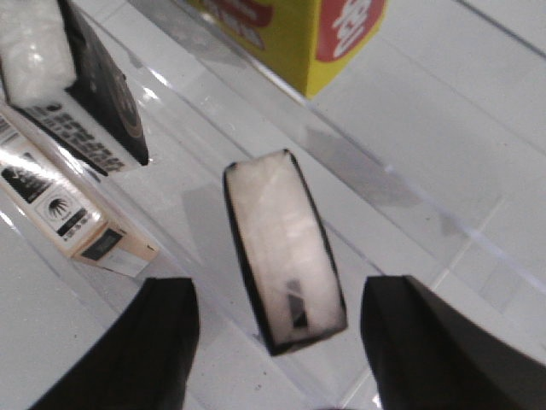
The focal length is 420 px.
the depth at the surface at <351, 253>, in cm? The depth is 26.8cm.
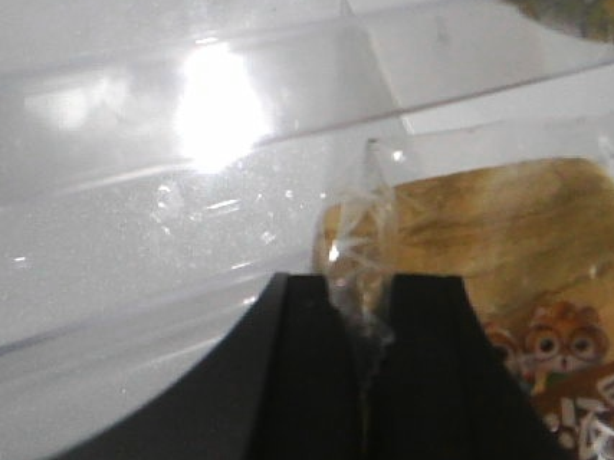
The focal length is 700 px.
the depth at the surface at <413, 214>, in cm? The depth is 15.2cm.
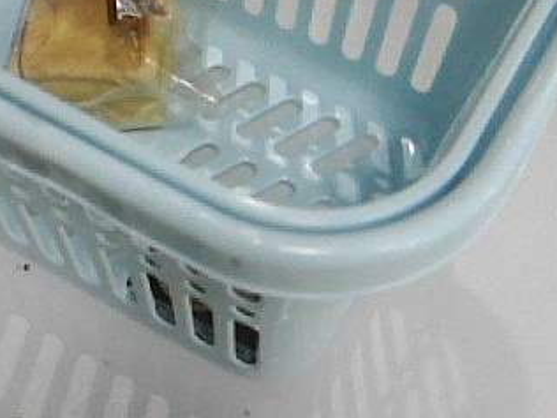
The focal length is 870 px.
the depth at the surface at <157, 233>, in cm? The depth is 21.8cm.
